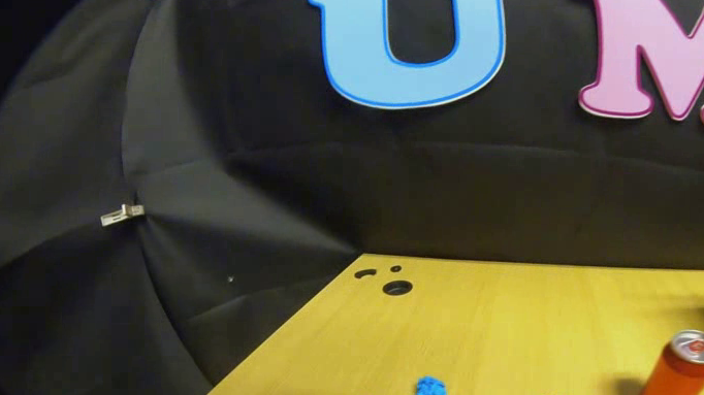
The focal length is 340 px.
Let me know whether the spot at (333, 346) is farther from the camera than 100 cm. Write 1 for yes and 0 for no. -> 0
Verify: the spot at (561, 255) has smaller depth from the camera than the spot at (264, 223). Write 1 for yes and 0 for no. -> 1
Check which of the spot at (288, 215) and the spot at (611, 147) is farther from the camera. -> The spot at (288, 215) is the farther one.
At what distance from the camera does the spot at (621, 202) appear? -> 40.1 cm, roughly.
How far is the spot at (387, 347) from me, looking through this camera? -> Approximately 39.8 cm.
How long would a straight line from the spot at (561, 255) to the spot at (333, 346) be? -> Somewhere around 42.5 cm.
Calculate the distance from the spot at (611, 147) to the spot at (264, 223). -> They're about 66.3 cm apart.
